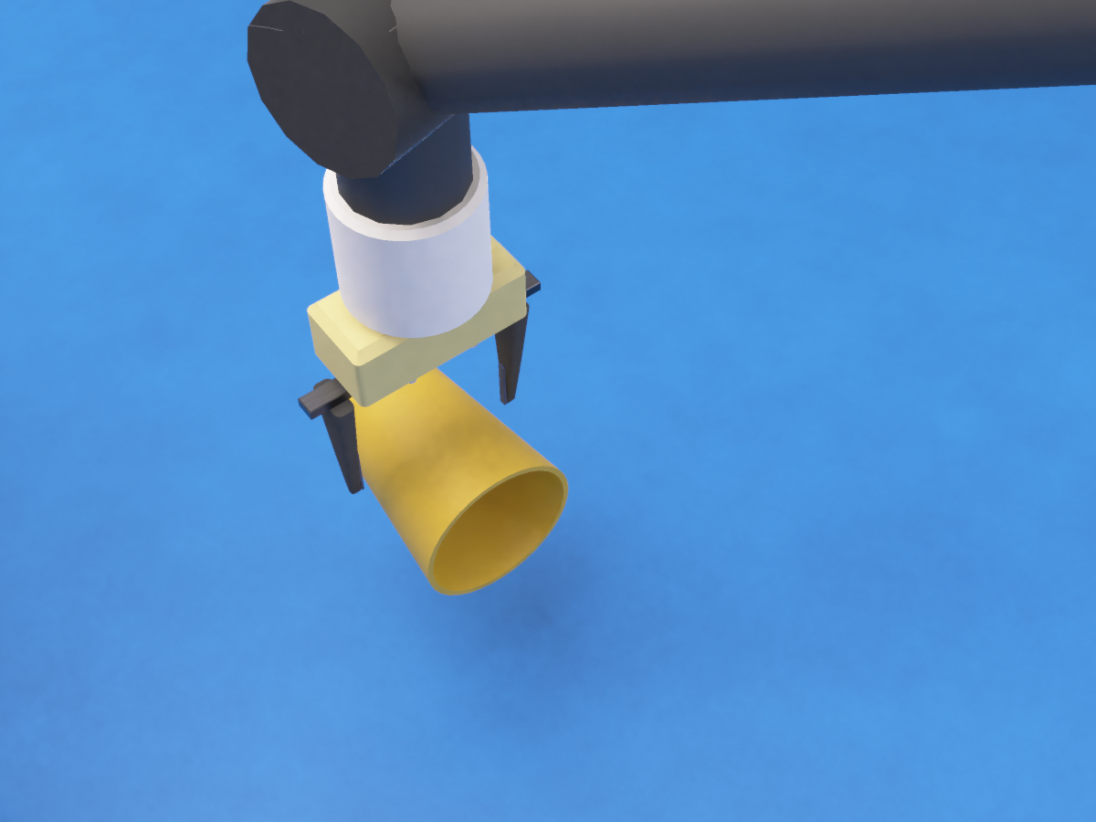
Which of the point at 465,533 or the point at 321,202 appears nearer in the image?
the point at 465,533

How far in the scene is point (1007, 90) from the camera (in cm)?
125.4

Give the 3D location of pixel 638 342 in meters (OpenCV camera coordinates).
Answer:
(0.059, -0.044, 1.078)

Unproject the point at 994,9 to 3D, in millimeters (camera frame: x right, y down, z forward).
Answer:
(118, -106, 442)

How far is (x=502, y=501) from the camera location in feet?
2.812

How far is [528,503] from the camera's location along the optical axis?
0.849 meters

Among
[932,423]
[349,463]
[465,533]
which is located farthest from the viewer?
[932,423]

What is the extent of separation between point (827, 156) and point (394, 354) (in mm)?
576

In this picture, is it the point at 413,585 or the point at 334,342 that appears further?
the point at 413,585

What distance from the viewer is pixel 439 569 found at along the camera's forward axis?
32.66 inches

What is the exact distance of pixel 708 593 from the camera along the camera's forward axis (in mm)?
932

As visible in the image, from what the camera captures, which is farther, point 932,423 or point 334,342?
point 932,423

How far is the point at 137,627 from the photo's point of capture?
3.061ft

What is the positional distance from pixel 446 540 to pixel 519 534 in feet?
0.122

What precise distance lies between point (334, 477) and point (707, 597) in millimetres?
239

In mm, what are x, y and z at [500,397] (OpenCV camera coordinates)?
(-24, -7, 843)

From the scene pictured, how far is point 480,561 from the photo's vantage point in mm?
846

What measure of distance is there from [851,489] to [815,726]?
16.9 centimetres

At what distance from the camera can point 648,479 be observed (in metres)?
0.994

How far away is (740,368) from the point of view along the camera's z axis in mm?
1057

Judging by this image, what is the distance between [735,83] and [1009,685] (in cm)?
48.1

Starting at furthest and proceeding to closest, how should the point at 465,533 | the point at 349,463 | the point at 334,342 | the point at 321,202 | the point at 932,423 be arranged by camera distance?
the point at 321,202 → the point at 932,423 → the point at 465,533 → the point at 349,463 → the point at 334,342
